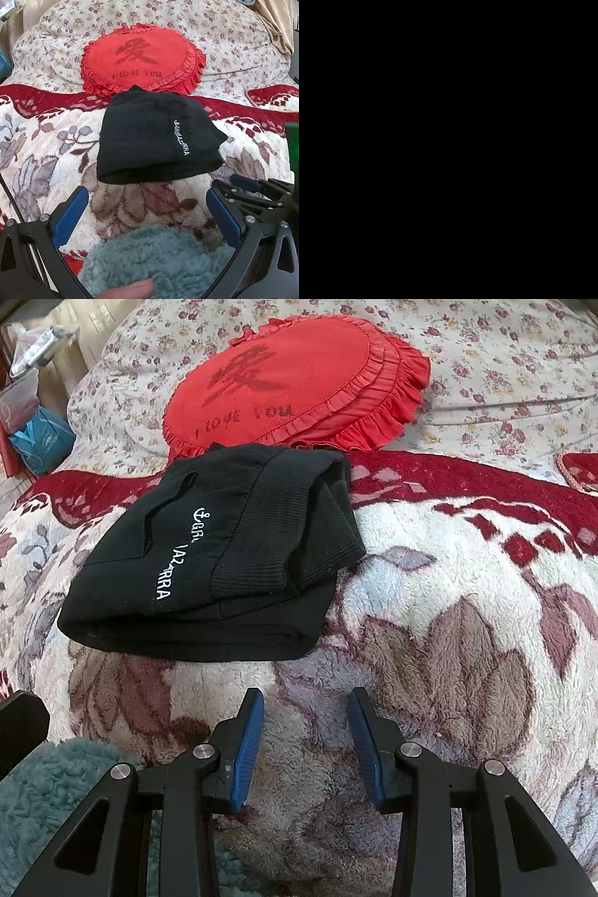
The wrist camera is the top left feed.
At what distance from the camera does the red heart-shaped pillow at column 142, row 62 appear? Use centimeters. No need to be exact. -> 34 cm
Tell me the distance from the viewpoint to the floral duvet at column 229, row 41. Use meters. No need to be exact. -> 0.45 m
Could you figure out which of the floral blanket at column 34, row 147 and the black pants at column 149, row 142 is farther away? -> The floral blanket
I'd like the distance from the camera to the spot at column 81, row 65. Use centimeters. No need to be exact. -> 43 cm
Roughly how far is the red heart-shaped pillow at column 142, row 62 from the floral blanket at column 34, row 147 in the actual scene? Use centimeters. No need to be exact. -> 35 cm
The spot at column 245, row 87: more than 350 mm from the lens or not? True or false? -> True
